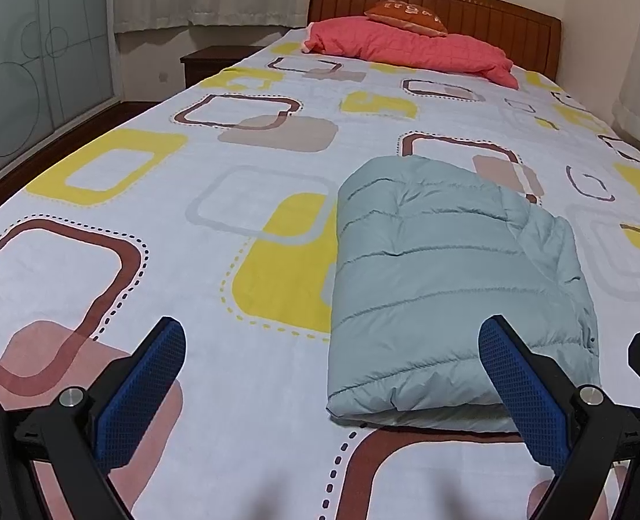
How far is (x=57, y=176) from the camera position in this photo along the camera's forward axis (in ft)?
1.497

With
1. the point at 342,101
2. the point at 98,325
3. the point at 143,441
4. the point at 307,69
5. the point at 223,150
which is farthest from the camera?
the point at 307,69

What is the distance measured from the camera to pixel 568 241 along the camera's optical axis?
31.2cm

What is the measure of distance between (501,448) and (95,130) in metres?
2.441

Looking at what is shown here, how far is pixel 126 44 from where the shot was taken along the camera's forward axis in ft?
5.984

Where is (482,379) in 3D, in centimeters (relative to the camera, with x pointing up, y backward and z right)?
(-7.6, -19.7, 9.9)

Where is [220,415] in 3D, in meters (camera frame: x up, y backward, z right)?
(-0.115, -0.237, -0.073)

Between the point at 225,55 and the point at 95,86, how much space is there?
1.054 meters

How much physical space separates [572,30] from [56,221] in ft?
6.963

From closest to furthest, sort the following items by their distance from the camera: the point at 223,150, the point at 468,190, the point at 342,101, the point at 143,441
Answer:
the point at 143,441
the point at 468,190
the point at 223,150
the point at 342,101

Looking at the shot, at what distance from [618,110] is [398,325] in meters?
1.281

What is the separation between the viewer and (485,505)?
0.186 m

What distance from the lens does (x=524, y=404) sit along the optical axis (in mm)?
81

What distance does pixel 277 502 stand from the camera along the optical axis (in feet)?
0.630

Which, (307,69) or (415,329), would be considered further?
(307,69)

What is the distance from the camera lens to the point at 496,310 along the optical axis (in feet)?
0.739

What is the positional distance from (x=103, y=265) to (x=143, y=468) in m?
0.219

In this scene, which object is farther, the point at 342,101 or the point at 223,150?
the point at 342,101

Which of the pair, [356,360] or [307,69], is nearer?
[356,360]

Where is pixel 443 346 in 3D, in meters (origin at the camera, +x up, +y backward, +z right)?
(-0.056, -0.213, 0.077)

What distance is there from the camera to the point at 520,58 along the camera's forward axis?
4.704ft

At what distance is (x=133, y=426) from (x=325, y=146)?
1.807ft

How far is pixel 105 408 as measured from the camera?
0.225 feet
